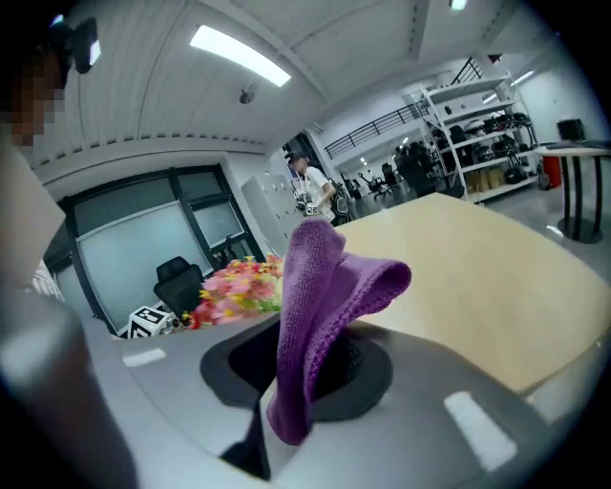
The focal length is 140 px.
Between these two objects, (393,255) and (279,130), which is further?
(279,130)

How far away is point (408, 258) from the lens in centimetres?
33.7

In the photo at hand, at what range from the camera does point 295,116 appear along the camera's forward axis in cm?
253.9

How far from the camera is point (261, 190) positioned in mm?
2307

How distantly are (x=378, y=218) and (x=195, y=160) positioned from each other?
2985 mm

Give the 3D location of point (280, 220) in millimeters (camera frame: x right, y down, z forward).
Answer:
(-386, -396, 2468)

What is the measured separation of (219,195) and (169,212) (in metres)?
0.965

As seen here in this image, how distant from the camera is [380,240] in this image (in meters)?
0.520

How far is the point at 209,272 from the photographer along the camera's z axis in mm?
2106

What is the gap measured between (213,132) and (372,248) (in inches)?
120.00

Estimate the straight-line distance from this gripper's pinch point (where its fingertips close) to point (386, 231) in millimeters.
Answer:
593

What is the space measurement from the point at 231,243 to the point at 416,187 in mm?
3037

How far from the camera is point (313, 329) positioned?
6.9cm

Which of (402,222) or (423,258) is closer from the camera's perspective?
(423,258)

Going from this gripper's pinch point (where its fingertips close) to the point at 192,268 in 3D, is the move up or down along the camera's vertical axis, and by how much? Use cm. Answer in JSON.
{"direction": "down", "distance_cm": 24.0}

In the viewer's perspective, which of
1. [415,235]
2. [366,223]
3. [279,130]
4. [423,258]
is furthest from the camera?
[279,130]

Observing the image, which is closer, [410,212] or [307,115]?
[410,212]

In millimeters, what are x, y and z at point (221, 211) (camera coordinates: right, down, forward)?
(-1545, -605, 2544)

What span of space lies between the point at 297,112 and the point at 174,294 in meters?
3.713

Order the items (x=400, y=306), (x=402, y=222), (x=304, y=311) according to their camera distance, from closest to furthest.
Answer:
(x=304, y=311), (x=400, y=306), (x=402, y=222)

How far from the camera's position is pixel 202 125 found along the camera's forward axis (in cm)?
165.4

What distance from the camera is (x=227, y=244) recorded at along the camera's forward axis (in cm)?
242.3

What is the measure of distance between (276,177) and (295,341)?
3.018 m

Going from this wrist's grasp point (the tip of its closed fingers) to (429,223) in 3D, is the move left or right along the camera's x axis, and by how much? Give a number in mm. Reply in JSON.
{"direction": "right", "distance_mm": 466}

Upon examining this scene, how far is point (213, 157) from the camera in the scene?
2244mm

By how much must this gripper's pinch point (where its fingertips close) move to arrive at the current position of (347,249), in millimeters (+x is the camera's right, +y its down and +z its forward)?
(197, -24, 496)

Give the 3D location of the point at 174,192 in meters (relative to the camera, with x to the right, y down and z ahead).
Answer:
(-2.161, -0.854, 1.896)
